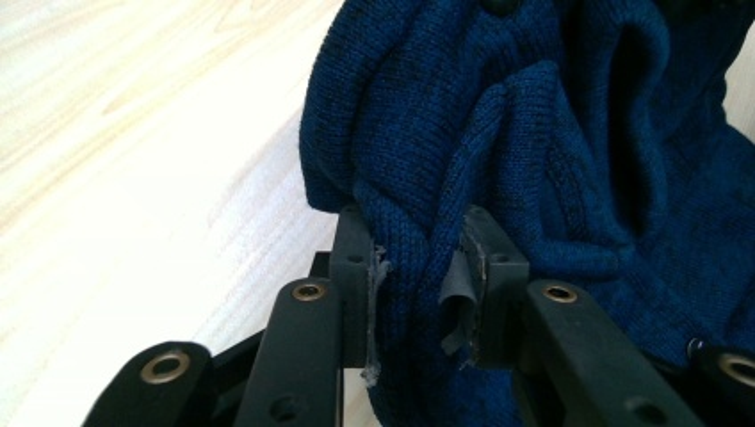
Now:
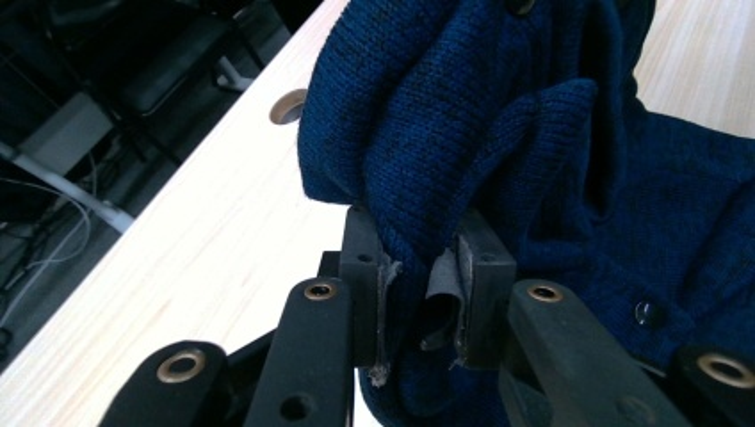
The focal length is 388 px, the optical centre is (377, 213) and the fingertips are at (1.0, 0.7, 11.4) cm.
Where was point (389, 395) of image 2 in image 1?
[492, 318]
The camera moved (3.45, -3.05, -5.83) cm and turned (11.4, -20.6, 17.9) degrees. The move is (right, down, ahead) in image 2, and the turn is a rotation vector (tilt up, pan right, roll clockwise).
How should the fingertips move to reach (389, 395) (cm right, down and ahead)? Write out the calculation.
Match in image 1: (492, 318)
Lens distortion: small
With the camera's turn undone = (492, 318) rotated by (-11.4, 20.6, -17.9) degrees = (740, 361)
Shift in x = 740 - 389 = 351 px
Pixels from centre = 740 - 377 = 363 px
Depth = (focal length * move right - pixels from centre * move ahead) / shift = (388 * 3.45 - 363 * (-5.83)) / 351 = (1338.6 - (-2116.29)) / 351 = 3454.89 / 351 = 9.8 cm
Right of the camera = (x - centre x) * depth / focal length = (389 - 377) * 9.8 / 388 = 0.3 cm
Down from the camera = (y - centre y) * depth / focal length = (395 - 213) * 9.8 / 388 = 4.6 cm
Offset = (right, down, depth) - fingertips = (0.3, 4.6, 9.8) - (1.0, 0.7, 11.4) = (-0.7, 3.9, -1.6) cm
Between the fingers? no
